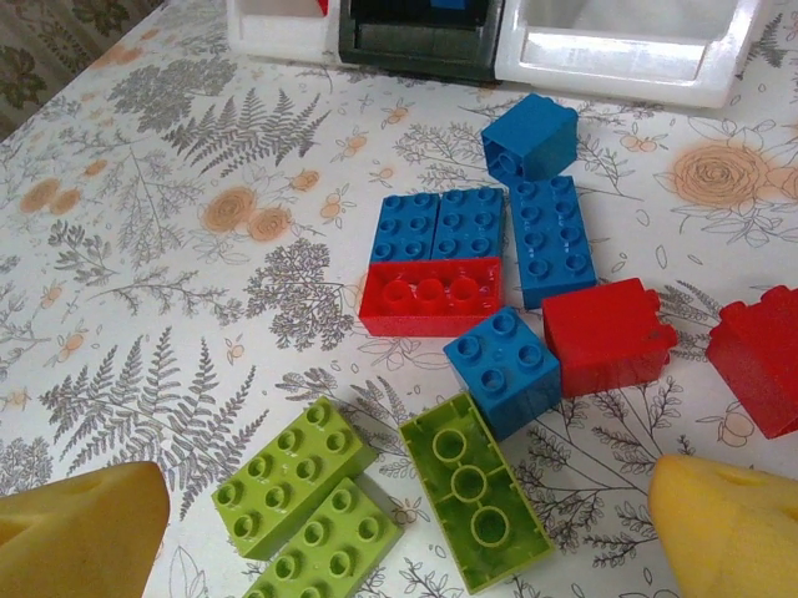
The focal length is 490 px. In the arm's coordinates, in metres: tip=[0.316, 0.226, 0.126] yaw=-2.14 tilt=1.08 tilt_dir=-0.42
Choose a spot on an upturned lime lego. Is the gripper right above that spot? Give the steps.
Upturned lime lego: at (474, 505)
Spot straight below the gripper: (483, 552)
Error right in the image ~ -0.001 m
Error up in the image ~ 0.015 m
Image right, in the arm's axes = (cos(yaw), sin(yaw)) = (cos(-2.14), sin(-2.14)) = (-0.539, -0.842)
Image up, in the arm's axes = (-sin(yaw), cos(yaw)) = (0.842, -0.539)
Move = error right * image right + error up * image up = -0.001 * (-0.539, -0.842) + 0.015 * (0.842, -0.539) = (0.013, -0.007) m
Goal = tip + move = (0.316, 0.226) + (0.013, -0.007) = (0.329, 0.219) m
Distance to move = sqrt(0.013**2 + (-0.007)**2) = 0.015 m
Lined up (within 0.02 m)? 0.015 < 0.02, so yes
